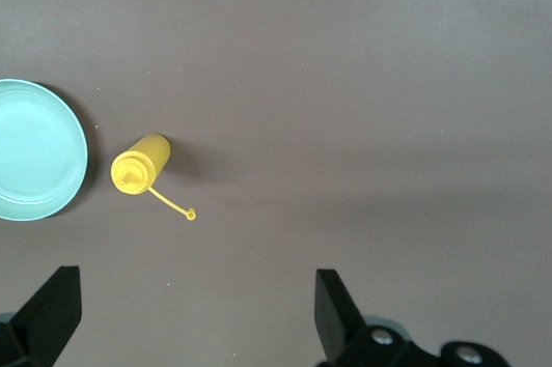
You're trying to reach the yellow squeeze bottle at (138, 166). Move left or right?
left
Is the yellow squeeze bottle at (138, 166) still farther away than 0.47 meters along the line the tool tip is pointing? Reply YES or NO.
NO
